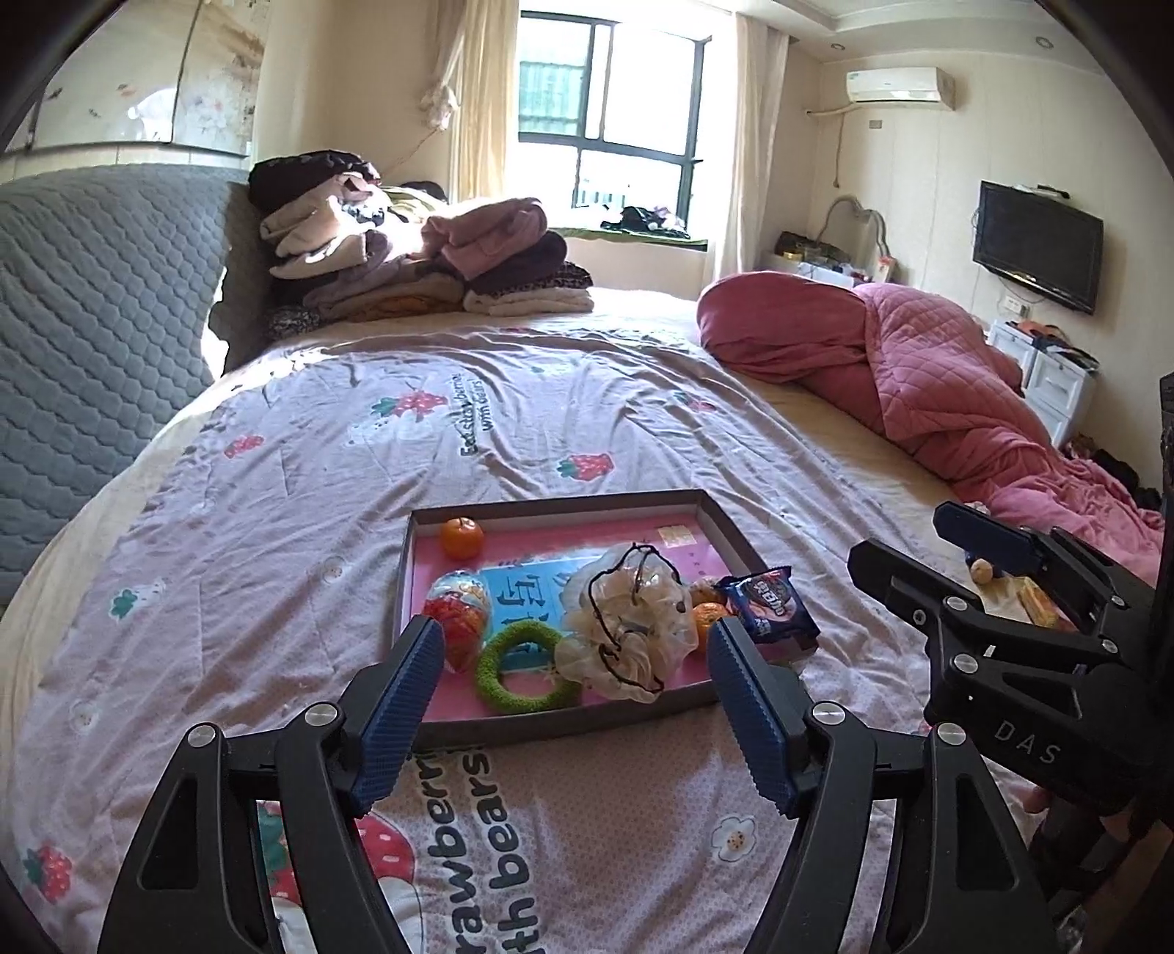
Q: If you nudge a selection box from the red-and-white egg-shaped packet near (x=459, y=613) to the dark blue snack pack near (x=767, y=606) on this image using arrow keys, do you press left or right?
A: Right
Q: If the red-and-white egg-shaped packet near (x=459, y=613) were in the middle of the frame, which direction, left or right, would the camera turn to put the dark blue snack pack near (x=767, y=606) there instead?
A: Right
